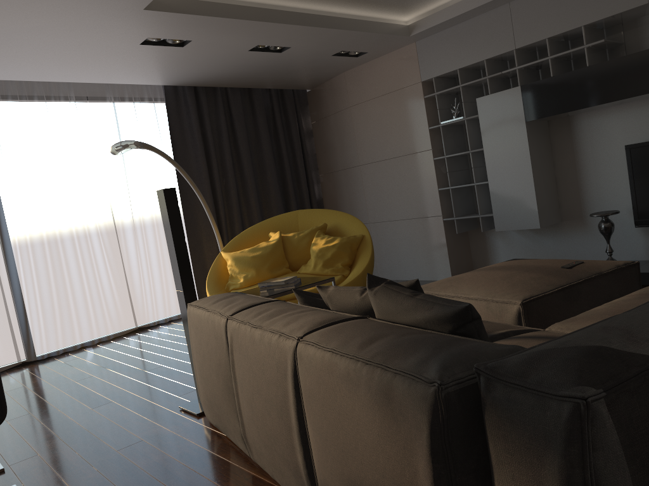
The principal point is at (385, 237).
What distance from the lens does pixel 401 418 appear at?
124cm

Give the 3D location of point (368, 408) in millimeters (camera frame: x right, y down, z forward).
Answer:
(-42, 415, 1351)

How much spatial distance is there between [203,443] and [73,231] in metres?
3.71

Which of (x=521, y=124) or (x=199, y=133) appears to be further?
(x=199, y=133)

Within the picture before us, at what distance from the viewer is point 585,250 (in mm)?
5164

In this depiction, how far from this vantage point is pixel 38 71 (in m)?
4.64

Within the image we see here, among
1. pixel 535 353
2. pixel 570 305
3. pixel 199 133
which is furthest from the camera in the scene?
pixel 199 133

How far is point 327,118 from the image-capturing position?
7.04 meters

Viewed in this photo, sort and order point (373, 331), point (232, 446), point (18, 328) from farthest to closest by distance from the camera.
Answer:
1. point (18, 328)
2. point (232, 446)
3. point (373, 331)

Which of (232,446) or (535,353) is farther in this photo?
(232,446)

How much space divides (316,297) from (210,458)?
36.0 inches

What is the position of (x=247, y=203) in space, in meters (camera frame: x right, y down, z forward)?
(-1.66, -0.41, 6.68)

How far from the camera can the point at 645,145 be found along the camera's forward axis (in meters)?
4.48

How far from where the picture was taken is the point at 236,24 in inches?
169

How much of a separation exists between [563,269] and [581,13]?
2.30m

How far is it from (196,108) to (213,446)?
4.46m

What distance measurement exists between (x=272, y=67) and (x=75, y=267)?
2.81m

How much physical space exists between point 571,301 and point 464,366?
206cm

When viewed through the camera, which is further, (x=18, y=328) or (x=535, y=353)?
(x=18, y=328)

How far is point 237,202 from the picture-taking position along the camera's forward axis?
651 centimetres

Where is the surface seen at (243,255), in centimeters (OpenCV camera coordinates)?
(-126, 16, 493)

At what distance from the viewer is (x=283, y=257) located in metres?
4.99

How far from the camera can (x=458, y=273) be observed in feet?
19.6
